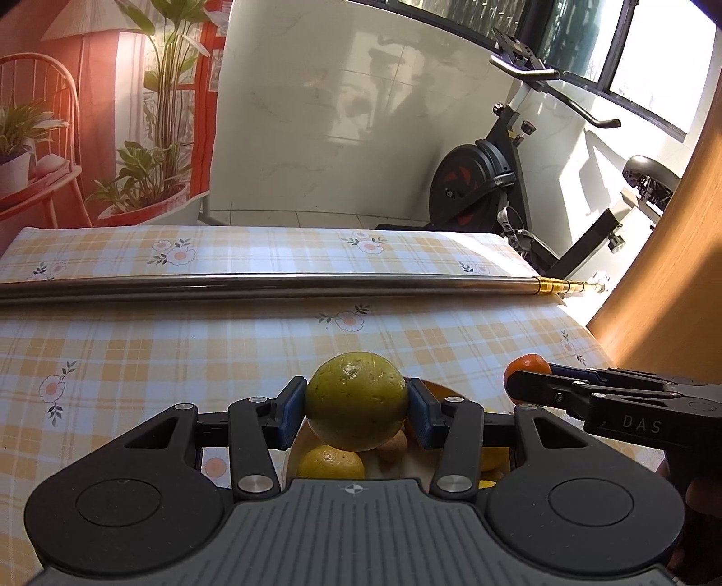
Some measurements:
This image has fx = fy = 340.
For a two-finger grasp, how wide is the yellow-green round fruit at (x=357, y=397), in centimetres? 3.9
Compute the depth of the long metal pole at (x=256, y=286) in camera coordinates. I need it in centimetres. 33.8
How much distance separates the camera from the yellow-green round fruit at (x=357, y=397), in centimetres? 11.8
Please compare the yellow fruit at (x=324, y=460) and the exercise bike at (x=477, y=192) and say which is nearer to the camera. yellow fruit
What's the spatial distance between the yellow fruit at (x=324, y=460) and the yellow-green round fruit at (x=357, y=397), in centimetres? 10.7
